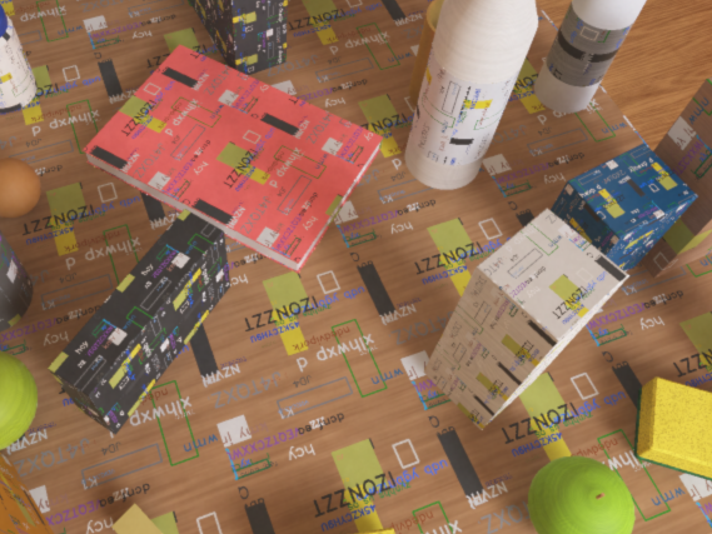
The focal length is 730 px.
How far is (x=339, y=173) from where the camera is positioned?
0.707 m

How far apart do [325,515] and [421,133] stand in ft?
1.145

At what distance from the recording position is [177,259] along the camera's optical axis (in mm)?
555

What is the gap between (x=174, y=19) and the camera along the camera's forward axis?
2.671ft

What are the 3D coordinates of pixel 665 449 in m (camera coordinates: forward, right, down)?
(0.594, 0.237, 0.141)

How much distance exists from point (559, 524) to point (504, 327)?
0.513ft

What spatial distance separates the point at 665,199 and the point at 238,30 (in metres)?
0.421

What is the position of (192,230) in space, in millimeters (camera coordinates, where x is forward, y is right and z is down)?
(569, -131, -29)

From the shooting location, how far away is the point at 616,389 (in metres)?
0.648

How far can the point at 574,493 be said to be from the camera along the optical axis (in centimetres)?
53.5

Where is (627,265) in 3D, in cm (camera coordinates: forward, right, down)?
(68.7, 24.3, -0.1)

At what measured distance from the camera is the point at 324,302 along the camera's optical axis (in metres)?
0.660

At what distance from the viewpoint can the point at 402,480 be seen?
591 millimetres

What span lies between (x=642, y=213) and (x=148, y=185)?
0.433m

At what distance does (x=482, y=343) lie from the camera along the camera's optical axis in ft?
1.726

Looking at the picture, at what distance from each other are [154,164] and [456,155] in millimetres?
288

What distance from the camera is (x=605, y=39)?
70.4cm

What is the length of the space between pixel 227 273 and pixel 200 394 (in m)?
0.107
